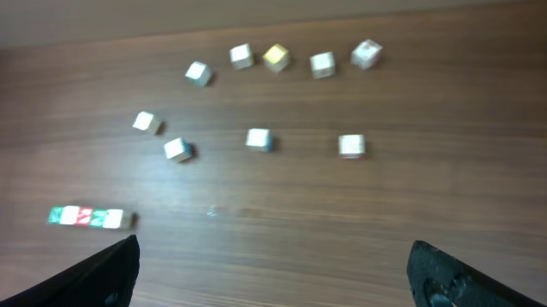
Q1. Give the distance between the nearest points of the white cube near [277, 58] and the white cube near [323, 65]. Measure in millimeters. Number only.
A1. 39

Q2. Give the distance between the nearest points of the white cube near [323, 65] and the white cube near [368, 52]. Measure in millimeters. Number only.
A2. 28

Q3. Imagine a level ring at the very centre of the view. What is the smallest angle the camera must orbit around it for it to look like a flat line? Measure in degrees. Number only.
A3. 70

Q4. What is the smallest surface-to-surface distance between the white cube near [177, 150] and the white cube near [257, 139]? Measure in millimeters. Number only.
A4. 105

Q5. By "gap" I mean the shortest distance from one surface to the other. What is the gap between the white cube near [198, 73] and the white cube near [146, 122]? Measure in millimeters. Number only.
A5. 96

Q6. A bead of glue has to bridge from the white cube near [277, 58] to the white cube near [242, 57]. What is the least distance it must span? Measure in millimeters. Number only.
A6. 25

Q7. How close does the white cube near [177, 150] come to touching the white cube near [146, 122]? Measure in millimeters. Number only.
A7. 40

